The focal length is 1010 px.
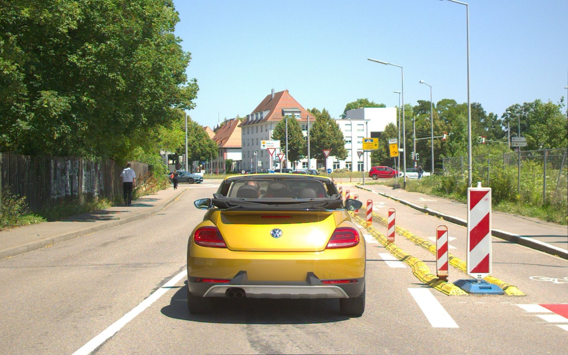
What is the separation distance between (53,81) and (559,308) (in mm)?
19715

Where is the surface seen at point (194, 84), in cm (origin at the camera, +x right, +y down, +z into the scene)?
(-361, -365, 4156)

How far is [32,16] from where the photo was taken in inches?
1053

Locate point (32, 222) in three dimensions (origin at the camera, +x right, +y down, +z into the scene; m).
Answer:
(-6.62, 1.29, 26.88)

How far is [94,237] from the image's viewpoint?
2391 cm

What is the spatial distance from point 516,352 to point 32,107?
21.3 m

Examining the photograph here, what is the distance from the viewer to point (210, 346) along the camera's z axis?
28.5 ft

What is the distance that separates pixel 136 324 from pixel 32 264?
7.93 metres

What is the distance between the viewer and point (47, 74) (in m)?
27.7

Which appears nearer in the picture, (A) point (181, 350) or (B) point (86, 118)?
(A) point (181, 350)

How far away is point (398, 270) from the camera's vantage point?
1556 cm

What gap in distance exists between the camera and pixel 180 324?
955cm

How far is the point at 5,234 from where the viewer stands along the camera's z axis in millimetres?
23545

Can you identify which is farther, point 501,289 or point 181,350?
point 501,289

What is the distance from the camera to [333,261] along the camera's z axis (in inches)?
363

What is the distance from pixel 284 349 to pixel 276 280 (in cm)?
71

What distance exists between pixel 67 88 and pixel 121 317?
18709 mm

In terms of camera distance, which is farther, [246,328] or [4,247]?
[4,247]

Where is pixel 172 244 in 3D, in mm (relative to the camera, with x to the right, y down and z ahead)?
(-2354, 1503, 21668)

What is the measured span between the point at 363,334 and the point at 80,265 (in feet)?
27.4

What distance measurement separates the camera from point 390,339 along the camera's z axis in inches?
367

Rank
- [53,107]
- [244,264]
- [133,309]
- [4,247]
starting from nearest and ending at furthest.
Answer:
[244,264] < [133,309] < [4,247] < [53,107]

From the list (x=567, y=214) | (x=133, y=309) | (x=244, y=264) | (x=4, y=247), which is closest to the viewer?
(x=244, y=264)
